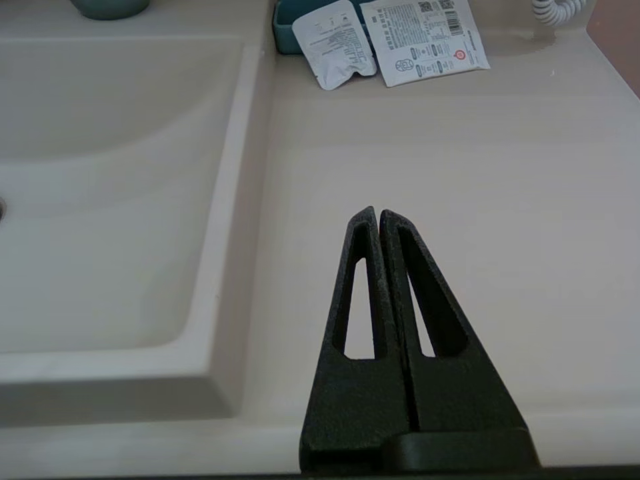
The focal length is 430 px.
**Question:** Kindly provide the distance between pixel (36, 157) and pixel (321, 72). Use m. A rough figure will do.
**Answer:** Straight line: 0.32 meters.

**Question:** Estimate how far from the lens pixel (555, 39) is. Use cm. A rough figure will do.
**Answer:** 49 centimeters or so.

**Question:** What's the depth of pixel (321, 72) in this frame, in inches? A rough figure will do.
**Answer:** Estimated at 17 inches.

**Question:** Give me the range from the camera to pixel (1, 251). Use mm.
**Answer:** Approximately 411 millimeters.

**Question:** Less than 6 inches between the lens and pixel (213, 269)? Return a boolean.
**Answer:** False

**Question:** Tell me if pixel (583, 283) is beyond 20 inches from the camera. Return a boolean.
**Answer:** False

